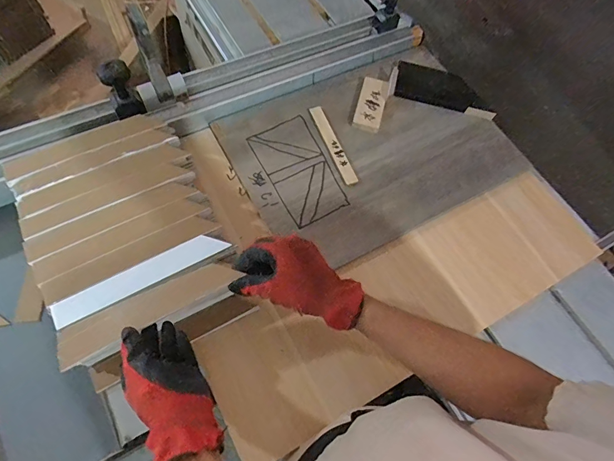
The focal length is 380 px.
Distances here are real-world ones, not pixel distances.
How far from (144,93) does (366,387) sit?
23.04 inches

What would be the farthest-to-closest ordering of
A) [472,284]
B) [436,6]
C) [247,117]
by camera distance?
[436,6] > [247,117] > [472,284]

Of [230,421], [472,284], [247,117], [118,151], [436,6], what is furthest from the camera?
[436,6]

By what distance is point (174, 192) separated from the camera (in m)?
0.565

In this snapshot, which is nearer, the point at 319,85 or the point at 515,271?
the point at 515,271

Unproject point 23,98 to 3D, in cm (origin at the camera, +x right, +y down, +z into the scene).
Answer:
(-130.4, -60.9, 171.5)

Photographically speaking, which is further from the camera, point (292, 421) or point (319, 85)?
point (319, 85)

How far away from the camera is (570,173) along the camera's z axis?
1.082 metres

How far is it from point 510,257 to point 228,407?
20.56 inches

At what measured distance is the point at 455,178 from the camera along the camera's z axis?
28.04 inches

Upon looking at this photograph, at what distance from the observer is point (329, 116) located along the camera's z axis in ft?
2.414

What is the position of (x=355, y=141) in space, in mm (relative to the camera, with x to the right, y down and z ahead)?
(90, -168, 721)

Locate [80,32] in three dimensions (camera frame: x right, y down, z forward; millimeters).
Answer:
(-1069, -935, 1765)

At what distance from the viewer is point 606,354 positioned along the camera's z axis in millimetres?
633

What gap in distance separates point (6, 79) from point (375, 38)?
1702 mm

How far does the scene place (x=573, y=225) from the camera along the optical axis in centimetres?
71.4

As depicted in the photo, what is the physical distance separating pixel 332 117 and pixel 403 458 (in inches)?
23.26

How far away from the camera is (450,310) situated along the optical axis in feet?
2.033

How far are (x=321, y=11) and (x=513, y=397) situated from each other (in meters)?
0.885

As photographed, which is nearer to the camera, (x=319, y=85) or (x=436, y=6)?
(x=319, y=85)

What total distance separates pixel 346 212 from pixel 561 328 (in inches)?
15.55

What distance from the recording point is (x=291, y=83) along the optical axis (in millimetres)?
744

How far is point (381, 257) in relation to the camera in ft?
2.098
